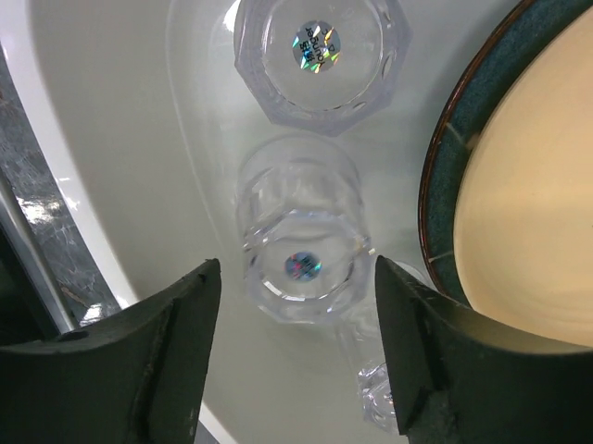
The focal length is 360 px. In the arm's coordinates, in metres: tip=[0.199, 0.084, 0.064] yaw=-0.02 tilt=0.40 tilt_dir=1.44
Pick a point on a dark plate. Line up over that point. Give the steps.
Dark plate: at (532, 25)
Spot straight below the gripper: (293, 216)
Gap right in the picture ≈ 0.088 m
Gap up in the picture ≈ 0.090 m
Picture right, in the arm's axes = (cos(yaw), sin(yaw)) = (cos(-0.02), sin(-0.02)) = (1.000, -0.020)
Picture up, in the arm's axes = (-sin(yaw), cos(yaw)) = (0.020, 1.000)
Move = gap right × picture right + gap up × picture up = 0.088 × (1.000, -0.020) + 0.090 × (0.020, 1.000) = (0.090, 0.088) m
Goal = tip + move = (0.199, 0.084) + (0.090, 0.088) = (0.289, 0.172) m
Distance to move = √(0.090² + 0.088²) = 0.126 m
Lined up to begin with (within 0.02 m)? 0.126 ≥ 0.02, so no
